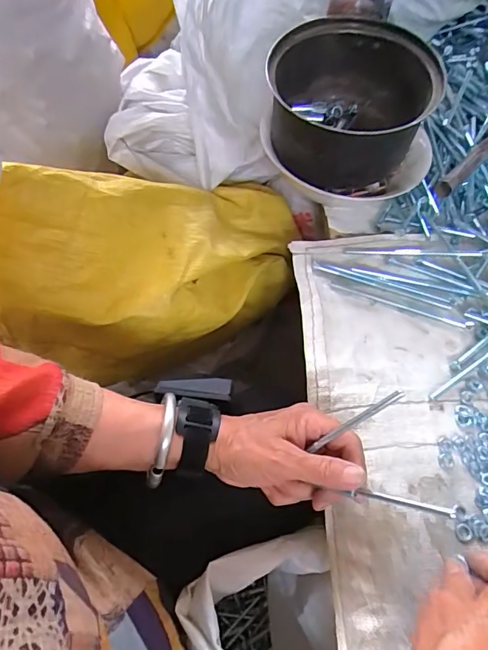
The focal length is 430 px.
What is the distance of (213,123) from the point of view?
553 millimetres

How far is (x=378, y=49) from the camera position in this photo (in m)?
0.50

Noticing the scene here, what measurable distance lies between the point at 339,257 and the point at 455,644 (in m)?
0.35

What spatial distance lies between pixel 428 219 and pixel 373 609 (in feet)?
1.36

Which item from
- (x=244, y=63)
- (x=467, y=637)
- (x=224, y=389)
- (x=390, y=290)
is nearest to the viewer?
(x=467, y=637)

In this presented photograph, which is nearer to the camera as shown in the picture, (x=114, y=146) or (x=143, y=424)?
(x=143, y=424)

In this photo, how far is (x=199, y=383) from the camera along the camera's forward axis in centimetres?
40.4

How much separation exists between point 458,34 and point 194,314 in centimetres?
73.5

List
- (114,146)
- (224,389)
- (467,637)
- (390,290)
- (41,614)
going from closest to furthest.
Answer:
(41,614), (467,637), (224,389), (390,290), (114,146)

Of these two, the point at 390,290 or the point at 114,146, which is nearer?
the point at 390,290

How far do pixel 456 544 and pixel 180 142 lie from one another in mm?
526

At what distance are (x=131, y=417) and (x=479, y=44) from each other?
86.5cm

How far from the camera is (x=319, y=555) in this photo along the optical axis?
40.4cm

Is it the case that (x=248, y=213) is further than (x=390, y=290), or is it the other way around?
(x=248, y=213)

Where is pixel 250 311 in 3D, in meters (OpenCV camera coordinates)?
(0.008, -0.018, 0.578)

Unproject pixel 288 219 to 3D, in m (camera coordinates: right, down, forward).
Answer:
(0.062, -0.148, 0.603)

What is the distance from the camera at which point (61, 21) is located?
1.514 ft

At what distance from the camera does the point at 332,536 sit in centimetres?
36.2

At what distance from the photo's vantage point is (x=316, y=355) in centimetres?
40.5

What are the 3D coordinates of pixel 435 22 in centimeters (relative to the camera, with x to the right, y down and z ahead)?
(28.8, -45.4, 65.0)

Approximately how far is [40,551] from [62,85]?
1.508 ft

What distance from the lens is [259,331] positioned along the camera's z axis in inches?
24.39

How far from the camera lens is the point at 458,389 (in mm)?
415
